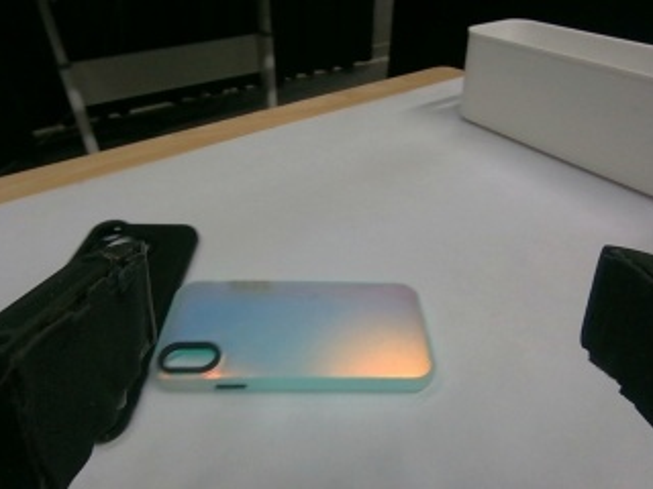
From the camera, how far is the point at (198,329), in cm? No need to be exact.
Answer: Looks like 24 centimeters.
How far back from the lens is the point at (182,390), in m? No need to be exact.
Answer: Looks like 0.22 meters.
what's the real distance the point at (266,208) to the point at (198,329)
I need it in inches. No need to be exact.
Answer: Estimated: 5 inches.
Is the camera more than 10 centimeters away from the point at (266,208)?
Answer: yes
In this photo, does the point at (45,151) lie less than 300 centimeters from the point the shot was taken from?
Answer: yes
